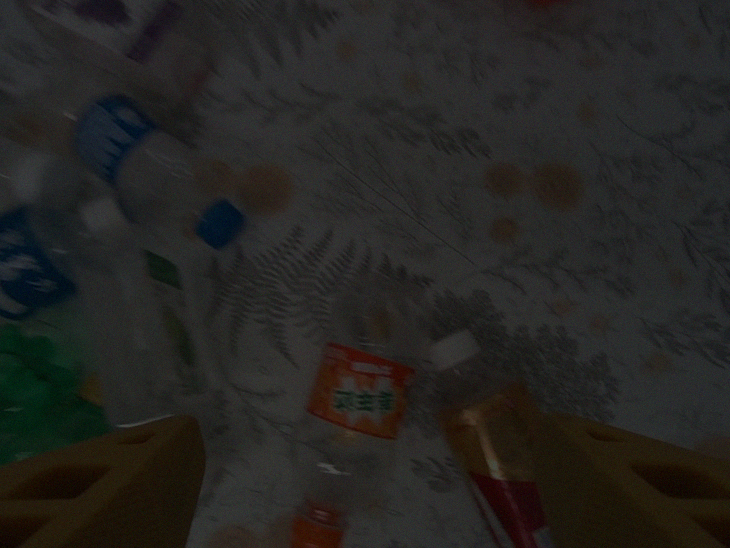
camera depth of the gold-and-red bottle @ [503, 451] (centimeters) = 24
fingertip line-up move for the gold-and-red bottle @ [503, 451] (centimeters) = right 7; down 12
